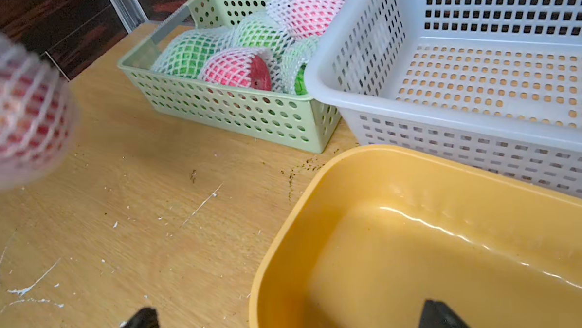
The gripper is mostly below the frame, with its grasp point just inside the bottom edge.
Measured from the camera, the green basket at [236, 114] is 36.8 cm away.
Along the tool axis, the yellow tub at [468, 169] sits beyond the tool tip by 12.4 cm.
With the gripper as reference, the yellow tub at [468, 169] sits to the right.
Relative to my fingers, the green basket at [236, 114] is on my left.
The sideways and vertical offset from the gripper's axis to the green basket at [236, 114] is 5.7 cm to the left and 5.7 cm down.
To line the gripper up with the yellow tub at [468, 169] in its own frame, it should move 12.2 cm to the right and 2.9 cm down.
